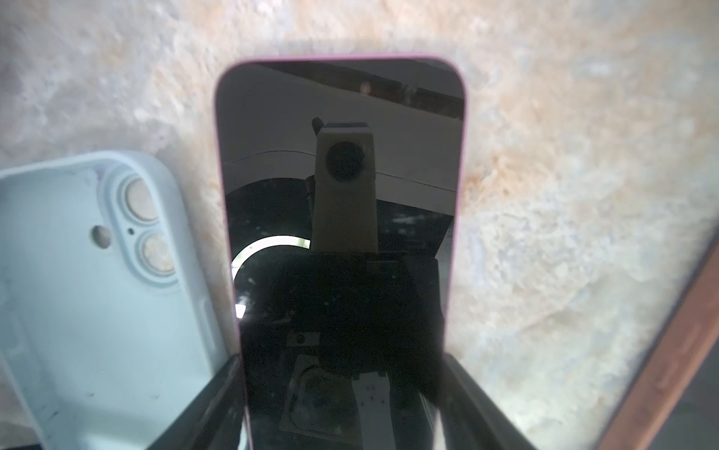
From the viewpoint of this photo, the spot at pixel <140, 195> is 8.6 cm away.
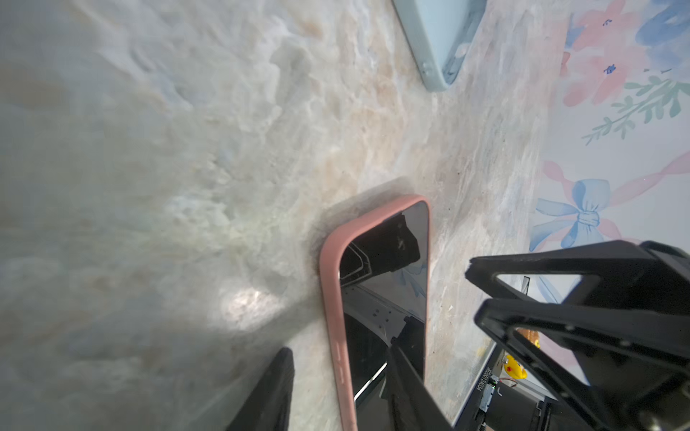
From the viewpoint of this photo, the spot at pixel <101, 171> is 5.2 cm away.
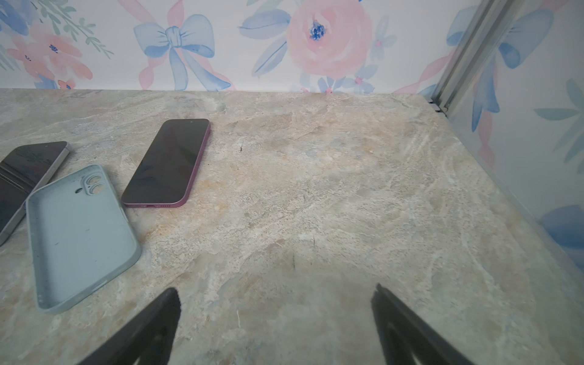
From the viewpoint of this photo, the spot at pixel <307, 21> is 34.1 cm away.
